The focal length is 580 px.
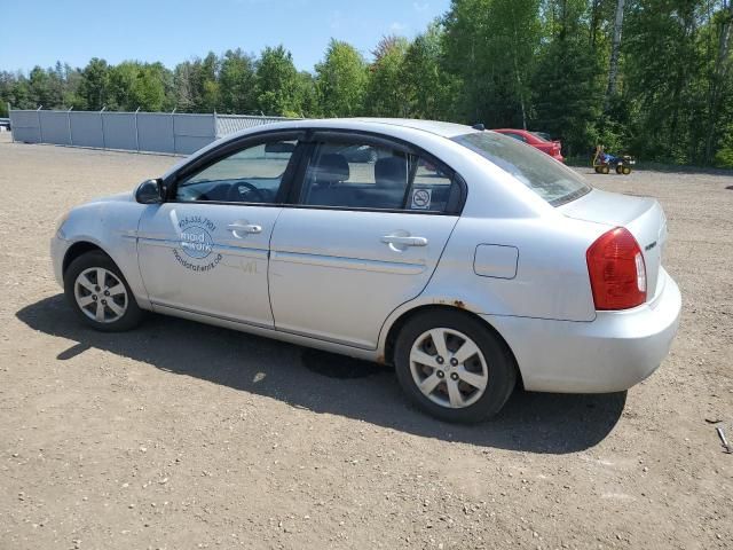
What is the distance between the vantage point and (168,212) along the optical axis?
427 cm

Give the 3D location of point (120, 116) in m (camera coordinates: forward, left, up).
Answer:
(32.38, 13.61, 8.79)

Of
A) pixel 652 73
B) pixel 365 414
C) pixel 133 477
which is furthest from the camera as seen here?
pixel 652 73

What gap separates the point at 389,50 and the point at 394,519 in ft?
212

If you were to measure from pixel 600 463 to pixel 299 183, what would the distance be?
2441mm

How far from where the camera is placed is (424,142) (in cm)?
351

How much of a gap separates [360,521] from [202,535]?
0.70 metres

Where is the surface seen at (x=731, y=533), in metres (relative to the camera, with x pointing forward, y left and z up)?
(2.59, -1.61, -1.14)

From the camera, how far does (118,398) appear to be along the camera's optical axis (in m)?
3.76

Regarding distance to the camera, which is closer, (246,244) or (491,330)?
(491,330)

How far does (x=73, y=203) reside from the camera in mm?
11734

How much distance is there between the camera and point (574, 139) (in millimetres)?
29297

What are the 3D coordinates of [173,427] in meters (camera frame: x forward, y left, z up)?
(3.41, 1.13, -0.89)

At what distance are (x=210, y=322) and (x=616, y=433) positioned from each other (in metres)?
2.81

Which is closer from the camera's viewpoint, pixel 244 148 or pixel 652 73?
pixel 244 148

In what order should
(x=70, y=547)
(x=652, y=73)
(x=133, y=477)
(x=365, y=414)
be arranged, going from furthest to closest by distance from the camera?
1. (x=652, y=73)
2. (x=365, y=414)
3. (x=133, y=477)
4. (x=70, y=547)

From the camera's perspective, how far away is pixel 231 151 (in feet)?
13.8

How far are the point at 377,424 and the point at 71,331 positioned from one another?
2857mm

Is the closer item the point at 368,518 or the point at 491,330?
the point at 368,518

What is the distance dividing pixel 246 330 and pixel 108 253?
1.34 meters

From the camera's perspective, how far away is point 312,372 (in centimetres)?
414

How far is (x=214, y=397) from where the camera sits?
3.79m

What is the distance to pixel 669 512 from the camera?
2.72 m
